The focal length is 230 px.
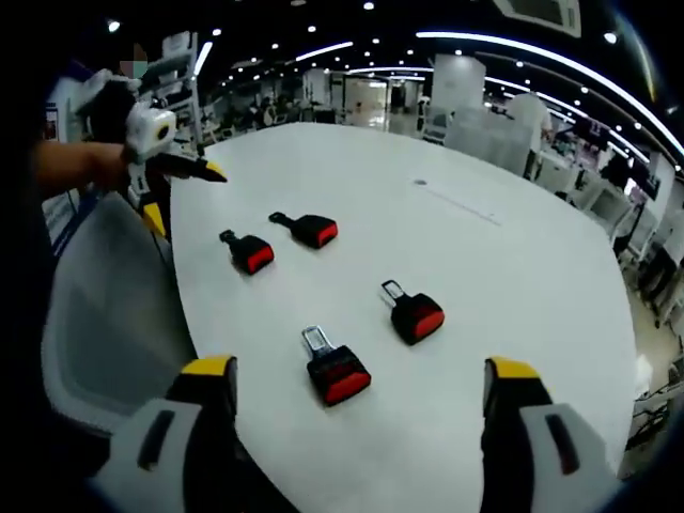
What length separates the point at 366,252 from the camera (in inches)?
13.79

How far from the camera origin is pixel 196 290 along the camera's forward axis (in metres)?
0.293

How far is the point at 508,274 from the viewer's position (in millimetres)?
307

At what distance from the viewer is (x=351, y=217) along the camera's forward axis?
43.1cm

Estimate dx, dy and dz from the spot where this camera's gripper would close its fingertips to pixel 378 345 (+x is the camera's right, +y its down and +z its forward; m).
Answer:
(0.029, 0.029, 0.107)

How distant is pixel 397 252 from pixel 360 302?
0.114m

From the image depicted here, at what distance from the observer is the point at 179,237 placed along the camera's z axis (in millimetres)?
409

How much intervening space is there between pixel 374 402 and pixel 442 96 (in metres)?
4.793

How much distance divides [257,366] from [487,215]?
1.749ft

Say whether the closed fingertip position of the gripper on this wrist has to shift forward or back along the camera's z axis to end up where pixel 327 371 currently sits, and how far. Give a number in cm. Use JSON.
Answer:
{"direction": "forward", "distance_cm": 6.3}

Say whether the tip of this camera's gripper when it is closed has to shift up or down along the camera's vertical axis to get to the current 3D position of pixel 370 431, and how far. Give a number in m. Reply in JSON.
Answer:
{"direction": "down", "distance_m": 0.092}

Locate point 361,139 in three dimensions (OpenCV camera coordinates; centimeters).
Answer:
(6.6, -62.2, 103.1)

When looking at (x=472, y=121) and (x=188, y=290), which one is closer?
(x=188, y=290)

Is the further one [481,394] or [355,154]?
[355,154]

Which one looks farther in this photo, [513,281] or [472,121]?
[472,121]

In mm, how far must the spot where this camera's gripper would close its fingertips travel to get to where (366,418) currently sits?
97

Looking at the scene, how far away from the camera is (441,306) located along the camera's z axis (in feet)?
0.882

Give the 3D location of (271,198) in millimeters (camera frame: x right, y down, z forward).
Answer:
(-187, -155, 515)

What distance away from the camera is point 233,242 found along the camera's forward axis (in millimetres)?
339

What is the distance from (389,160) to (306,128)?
1061 mm

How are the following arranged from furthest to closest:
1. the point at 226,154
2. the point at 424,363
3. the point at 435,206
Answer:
the point at 226,154 → the point at 435,206 → the point at 424,363

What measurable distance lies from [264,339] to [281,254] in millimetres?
152

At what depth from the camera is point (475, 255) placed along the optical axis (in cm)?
34.0

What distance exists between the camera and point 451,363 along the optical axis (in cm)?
20.9

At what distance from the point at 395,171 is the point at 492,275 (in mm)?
452

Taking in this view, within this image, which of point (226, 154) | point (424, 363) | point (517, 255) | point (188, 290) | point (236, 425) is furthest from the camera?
point (226, 154)

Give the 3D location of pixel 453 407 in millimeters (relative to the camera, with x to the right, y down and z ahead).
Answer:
(104, 145, 172)
